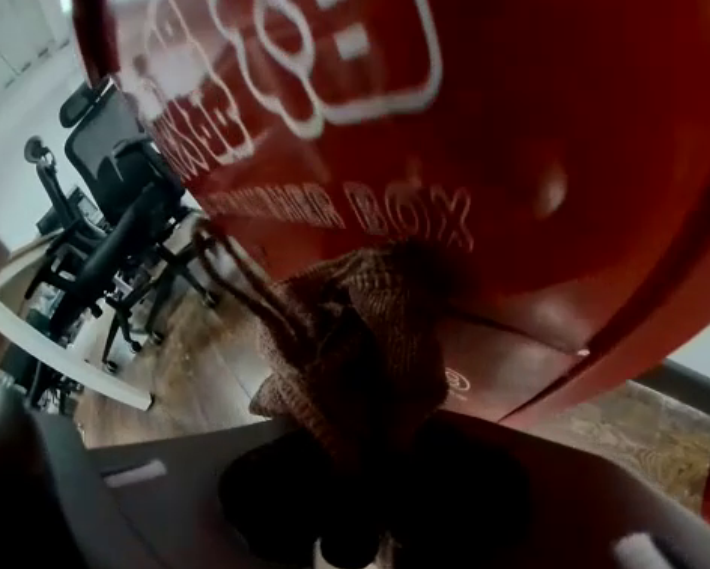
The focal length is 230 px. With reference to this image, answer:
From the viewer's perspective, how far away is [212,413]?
0.485m

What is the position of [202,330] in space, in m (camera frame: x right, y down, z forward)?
(-0.521, 0.145, 0.702)

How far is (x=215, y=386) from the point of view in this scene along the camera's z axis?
533mm

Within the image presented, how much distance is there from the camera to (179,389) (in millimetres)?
579

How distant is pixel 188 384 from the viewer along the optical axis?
22.61 inches

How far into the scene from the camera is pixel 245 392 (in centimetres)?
49.0

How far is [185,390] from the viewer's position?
0.566 m

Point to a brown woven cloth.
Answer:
(354, 327)

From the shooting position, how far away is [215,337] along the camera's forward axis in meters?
0.647

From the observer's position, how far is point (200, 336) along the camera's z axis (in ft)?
2.246
